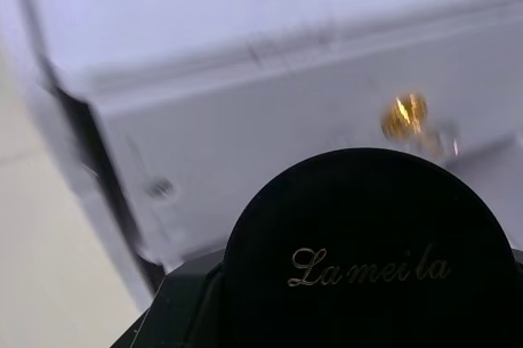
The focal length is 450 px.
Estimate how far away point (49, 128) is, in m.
0.09
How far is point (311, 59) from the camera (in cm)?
10.4
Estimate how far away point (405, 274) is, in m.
0.08
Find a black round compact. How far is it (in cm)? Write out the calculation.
Pixel: (372, 291)
Endpoints: (227, 305), (517, 276)
Size in pixels = √((517 - 227)² + (305 - 276)²) = 291 px
Real size ≈ 5.0 cm
Depth = focal length × real size / size in pixels = 450 × 5.0 / 291 = 7.7 cm
